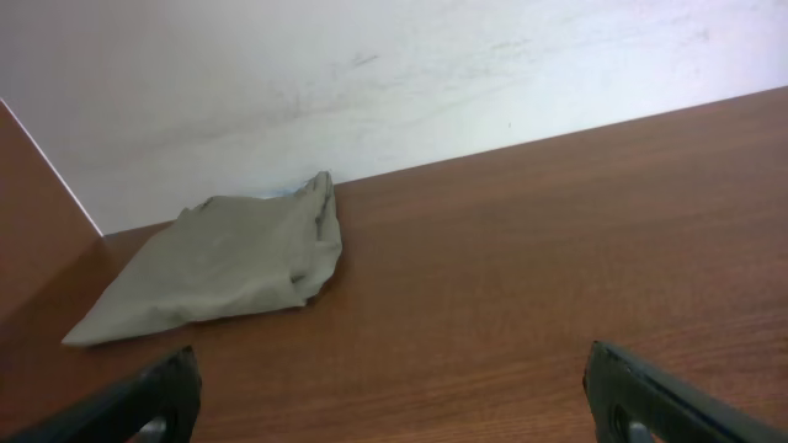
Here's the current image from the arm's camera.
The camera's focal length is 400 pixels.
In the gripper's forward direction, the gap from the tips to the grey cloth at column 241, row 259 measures 0.329 metres.
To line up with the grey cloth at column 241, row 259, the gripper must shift left.
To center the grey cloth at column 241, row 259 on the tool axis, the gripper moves 0.180 metres to the left and 0.171 metres down.
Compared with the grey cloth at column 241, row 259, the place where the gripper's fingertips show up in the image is lower.
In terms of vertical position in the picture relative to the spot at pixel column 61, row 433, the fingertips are further up.
